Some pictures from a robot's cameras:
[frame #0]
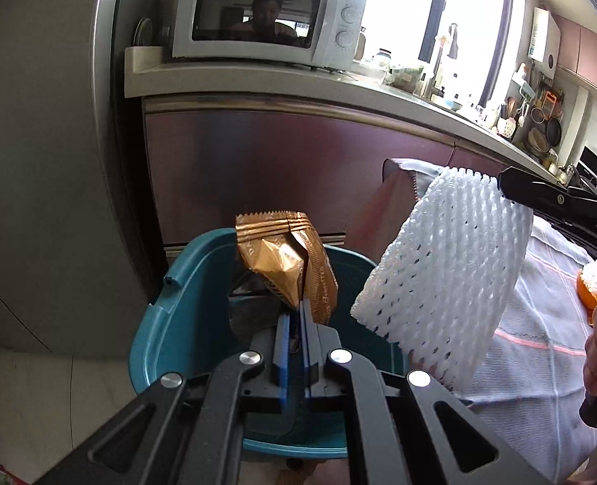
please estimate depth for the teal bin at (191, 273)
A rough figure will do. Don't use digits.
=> Two hundred nine millimetres
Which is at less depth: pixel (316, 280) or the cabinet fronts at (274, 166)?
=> Pixel (316, 280)
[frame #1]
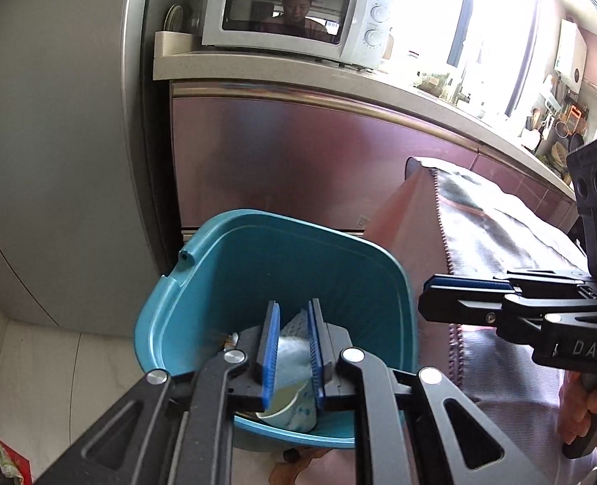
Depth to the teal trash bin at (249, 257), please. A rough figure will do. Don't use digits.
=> Two hundred sixty-three millimetres
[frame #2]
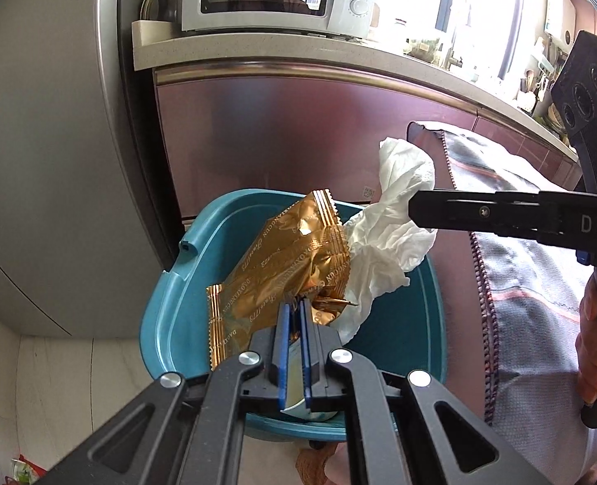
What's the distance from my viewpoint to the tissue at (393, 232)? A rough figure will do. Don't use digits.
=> One hundred twenty-nine millimetres
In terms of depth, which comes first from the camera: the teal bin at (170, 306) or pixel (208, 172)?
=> The teal bin at (170, 306)
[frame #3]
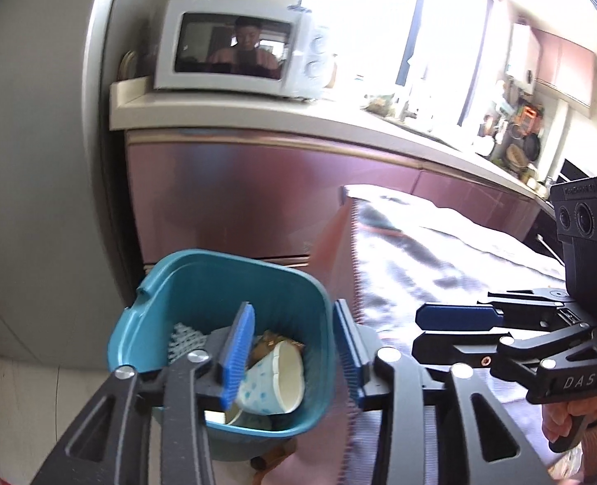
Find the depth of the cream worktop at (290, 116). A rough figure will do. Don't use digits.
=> Four hundred forty-one millimetres
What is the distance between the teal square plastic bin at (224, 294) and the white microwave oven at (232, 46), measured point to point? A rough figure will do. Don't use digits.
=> Five hundred sixty-five millimetres
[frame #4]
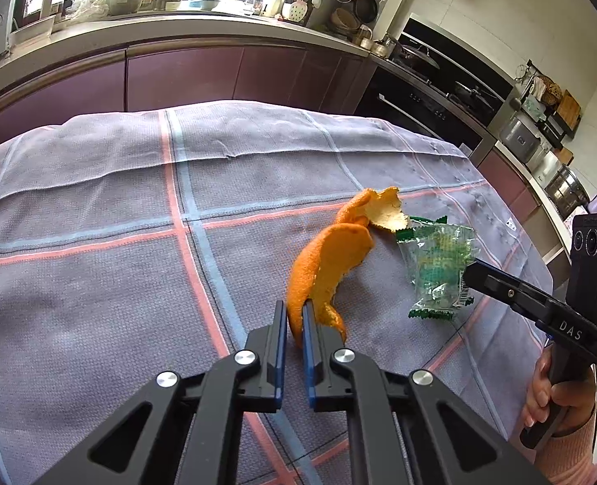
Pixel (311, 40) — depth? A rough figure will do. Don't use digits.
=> Seven hundred eleven millimetres
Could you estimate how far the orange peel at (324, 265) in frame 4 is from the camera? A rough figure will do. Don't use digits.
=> One hundred thirty-one millimetres
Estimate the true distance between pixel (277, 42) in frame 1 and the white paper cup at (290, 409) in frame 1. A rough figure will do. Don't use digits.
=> Six hundred sixty-eight millimetres
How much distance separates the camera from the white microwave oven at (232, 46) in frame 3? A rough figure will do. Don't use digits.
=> Four hundred sixty-one millimetres
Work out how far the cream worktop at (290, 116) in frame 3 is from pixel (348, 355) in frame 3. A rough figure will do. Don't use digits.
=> Four hundred fifty-five millimetres
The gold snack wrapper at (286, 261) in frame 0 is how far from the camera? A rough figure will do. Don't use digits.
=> One hundred fourteen millimetres
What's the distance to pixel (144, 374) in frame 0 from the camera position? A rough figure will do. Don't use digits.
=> One hundred twenty-four millimetres
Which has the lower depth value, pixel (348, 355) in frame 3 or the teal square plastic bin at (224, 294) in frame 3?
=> Pixel (348, 355) in frame 3
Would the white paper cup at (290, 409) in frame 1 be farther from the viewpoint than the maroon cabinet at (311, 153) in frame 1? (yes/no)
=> No
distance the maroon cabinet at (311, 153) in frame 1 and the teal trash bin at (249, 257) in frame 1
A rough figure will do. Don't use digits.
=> Two hundred eighty-five millimetres
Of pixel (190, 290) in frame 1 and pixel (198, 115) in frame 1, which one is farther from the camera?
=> Pixel (198, 115) in frame 1
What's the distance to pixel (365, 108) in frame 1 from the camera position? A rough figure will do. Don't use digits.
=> Four hundred ten millimetres
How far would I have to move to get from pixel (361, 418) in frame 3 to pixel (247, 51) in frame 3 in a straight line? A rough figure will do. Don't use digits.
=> Six hundred ninety-five millimetres
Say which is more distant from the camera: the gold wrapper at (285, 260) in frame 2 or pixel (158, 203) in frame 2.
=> Pixel (158, 203) in frame 2
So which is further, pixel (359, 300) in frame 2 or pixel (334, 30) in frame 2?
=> Pixel (334, 30) in frame 2
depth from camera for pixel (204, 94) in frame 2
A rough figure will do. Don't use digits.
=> Three hundred thirty-five millimetres
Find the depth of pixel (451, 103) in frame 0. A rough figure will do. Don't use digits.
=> One thousand sixteen millimetres
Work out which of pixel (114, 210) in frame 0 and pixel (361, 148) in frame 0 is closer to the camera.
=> Pixel (114, 210) in frame 0
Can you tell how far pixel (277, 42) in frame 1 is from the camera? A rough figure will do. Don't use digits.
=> Four hundred forty-six millimetres
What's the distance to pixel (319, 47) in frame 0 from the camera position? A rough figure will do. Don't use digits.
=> Four hundred sixty-two millimetres
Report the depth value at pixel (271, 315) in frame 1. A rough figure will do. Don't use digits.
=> One hundred eight millimetres
